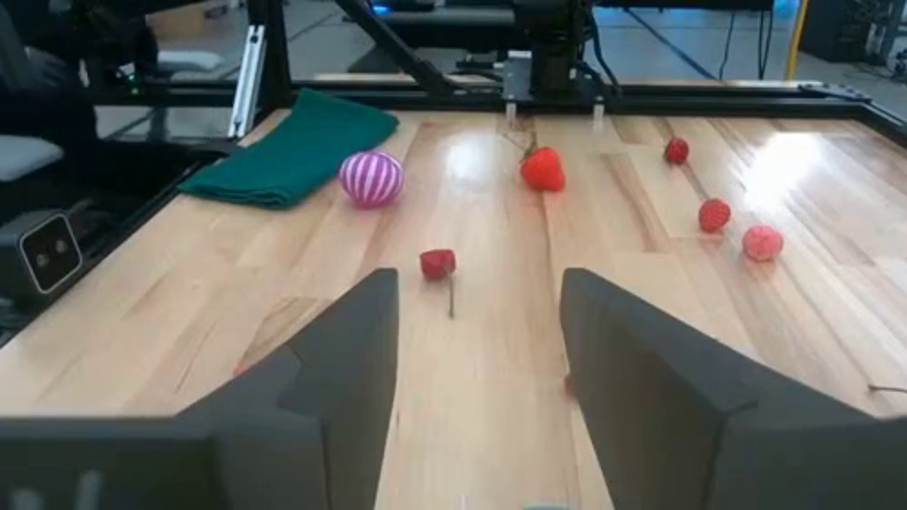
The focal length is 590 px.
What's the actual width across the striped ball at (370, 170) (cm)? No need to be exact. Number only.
5
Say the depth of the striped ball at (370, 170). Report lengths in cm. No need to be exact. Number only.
50
